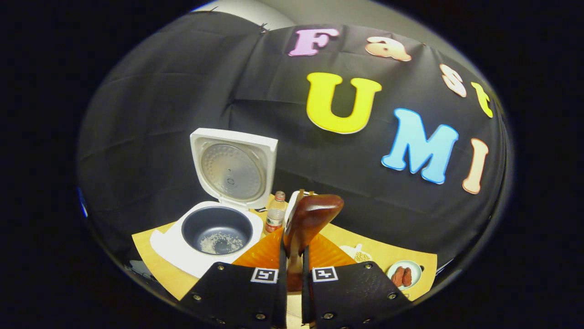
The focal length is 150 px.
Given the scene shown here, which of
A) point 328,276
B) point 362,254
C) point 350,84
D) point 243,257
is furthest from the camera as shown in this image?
point 350,84

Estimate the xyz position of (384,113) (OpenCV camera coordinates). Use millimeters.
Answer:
(394, -269, 502)

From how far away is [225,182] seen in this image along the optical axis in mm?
386

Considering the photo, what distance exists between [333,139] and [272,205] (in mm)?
415

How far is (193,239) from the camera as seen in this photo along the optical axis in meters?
0.314

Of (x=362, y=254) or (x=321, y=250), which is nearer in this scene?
(x=321, y=250)

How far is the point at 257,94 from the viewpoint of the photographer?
68.8 cm

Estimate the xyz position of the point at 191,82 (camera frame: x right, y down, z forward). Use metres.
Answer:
(-0.615, -0.589, 0.565)

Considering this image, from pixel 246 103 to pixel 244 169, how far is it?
584mm

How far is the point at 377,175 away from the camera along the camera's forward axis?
584 millimetres

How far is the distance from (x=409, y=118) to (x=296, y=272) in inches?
27.98

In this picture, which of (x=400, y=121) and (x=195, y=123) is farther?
(x=195, y=123)

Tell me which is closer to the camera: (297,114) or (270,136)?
(297,114)

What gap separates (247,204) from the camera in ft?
1.297

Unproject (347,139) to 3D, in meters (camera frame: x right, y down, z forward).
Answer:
(0.237, -0.143, 0.603)

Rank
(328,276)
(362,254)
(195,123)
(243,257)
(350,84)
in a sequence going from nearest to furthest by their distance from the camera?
1. (328,276)
2. (243,257)
3. (362,254)
4. (350,84)
5. (195,123)

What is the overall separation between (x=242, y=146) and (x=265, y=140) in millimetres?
59

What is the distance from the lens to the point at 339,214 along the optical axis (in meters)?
0.702

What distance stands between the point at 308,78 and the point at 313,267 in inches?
29.07

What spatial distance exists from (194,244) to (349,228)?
28.40 inches

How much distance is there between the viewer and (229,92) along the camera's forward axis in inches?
27.99

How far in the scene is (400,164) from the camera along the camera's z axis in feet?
1.735

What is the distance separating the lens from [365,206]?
2.072 feet
